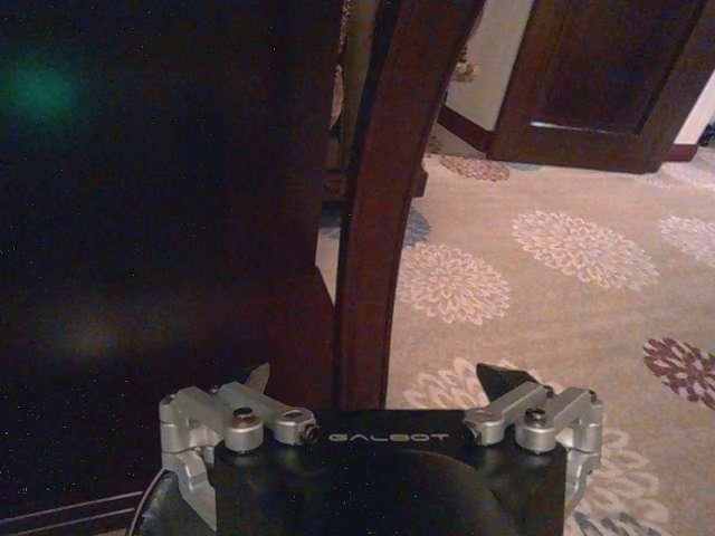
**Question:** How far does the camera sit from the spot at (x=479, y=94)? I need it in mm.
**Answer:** 1970

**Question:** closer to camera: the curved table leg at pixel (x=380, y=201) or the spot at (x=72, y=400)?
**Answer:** curved table leg at pixel (x=380, y=201)

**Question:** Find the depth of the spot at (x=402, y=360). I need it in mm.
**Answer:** 856

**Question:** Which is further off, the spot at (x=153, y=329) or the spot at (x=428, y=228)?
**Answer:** spot at (x=428, y=228)

